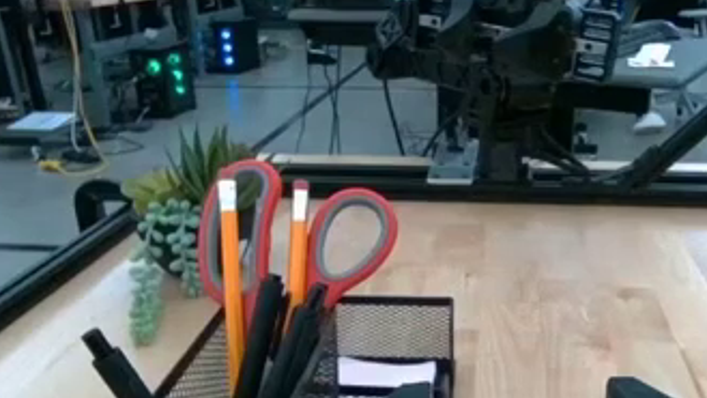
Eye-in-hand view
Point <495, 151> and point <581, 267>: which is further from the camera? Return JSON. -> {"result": "point <495, 151>"}
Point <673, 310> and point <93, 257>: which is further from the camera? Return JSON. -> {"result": "point <93, 257>"}
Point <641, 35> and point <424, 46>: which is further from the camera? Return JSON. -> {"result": "point <641, 35>"}
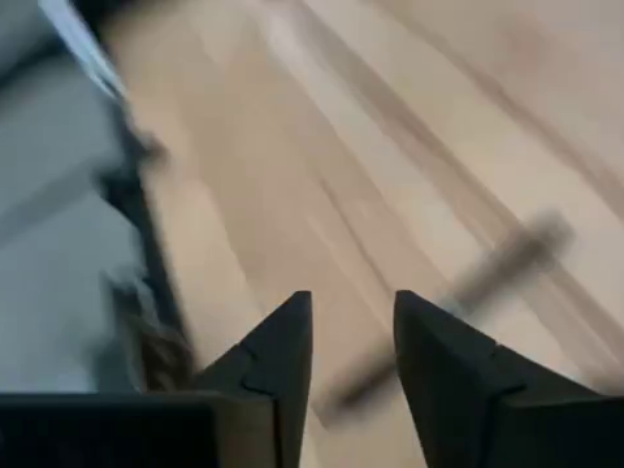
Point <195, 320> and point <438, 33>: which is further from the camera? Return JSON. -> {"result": "point <438, 33>"}
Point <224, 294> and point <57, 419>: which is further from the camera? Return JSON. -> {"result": "point <224, 294>"}
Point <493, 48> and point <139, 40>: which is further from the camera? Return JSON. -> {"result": "point <139, 40>"}
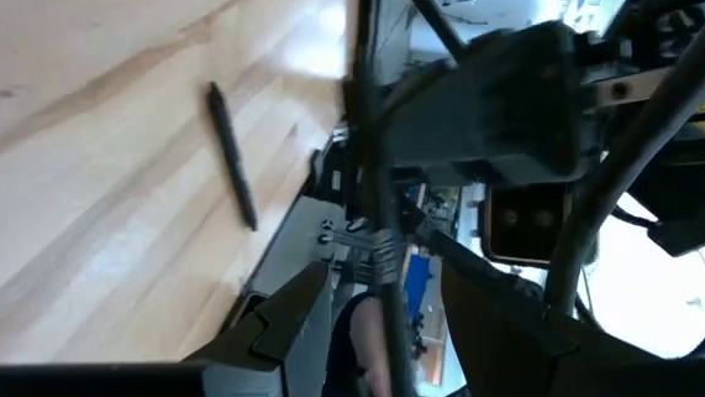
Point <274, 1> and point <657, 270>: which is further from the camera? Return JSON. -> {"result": "point <657, 270>"}
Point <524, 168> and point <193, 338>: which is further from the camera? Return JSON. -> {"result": "point <193, 338>"}
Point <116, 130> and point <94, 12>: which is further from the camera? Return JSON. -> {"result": "point <116, 130>"}
